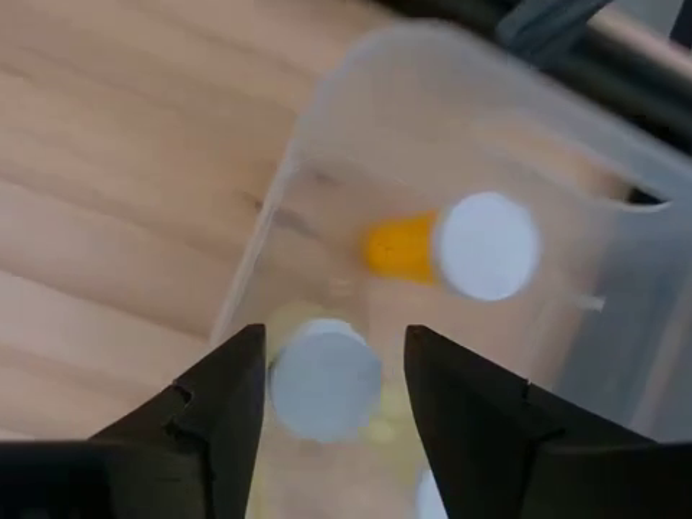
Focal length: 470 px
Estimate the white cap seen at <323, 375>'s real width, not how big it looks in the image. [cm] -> 2.7
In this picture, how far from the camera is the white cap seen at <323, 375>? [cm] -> 11.0
